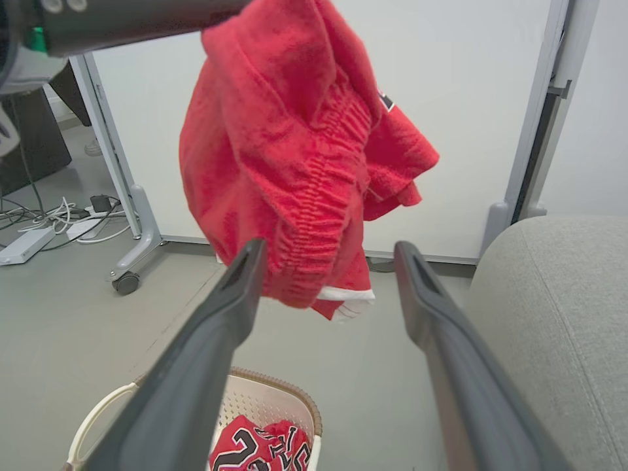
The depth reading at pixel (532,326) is 31 centimetres.
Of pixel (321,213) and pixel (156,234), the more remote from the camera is pixel (156,234).
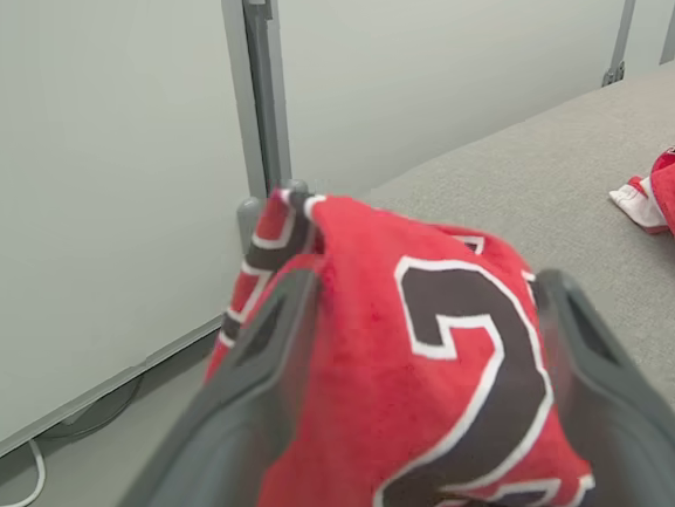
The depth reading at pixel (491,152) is 65 centimetres.
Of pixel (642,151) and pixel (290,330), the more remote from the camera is pixel (642,151).
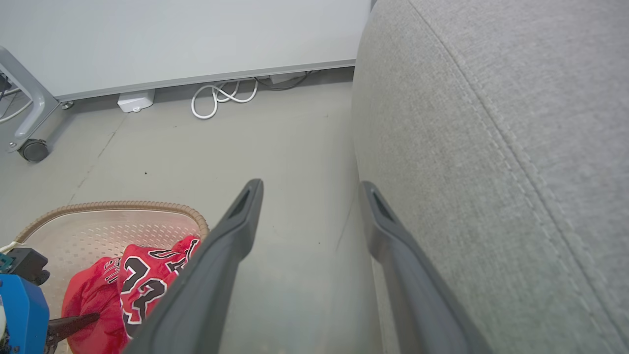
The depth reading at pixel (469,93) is 14 centimetres.
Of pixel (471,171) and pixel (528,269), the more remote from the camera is pixel (471,171).
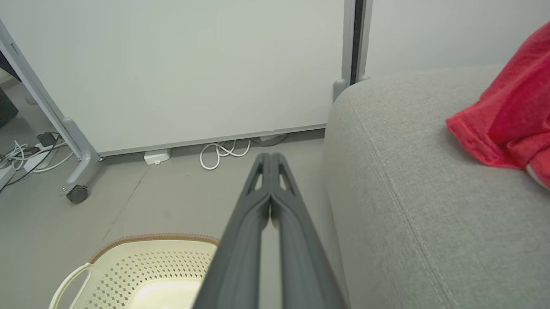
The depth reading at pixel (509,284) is 16 centimetres.
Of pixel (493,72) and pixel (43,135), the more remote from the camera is pixel (43,135).
